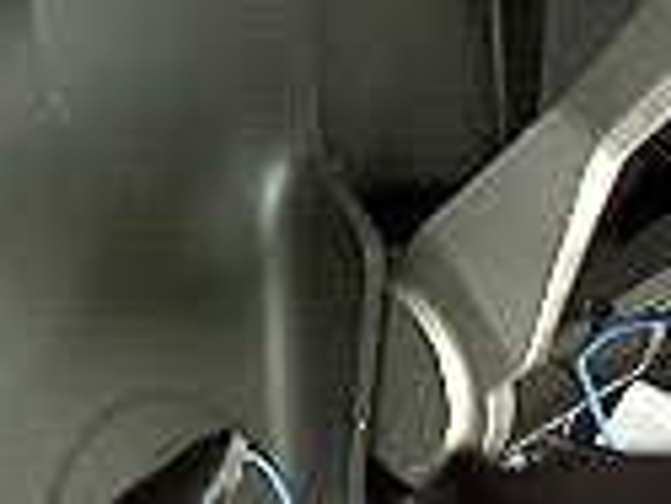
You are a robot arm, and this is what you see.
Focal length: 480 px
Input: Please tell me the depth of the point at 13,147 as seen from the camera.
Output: It's roughly 0.16 m from the lens.
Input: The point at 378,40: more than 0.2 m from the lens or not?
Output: yes
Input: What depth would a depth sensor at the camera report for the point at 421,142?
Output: 0.33 m, roughly.
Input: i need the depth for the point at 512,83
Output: Depth: 0.36 m.
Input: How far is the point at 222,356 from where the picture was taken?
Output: Looks like 0.23 m.
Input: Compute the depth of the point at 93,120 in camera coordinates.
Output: Roughly 0.18 m from the viewpoint.
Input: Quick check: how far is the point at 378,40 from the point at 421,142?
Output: It's about 0.07 m.
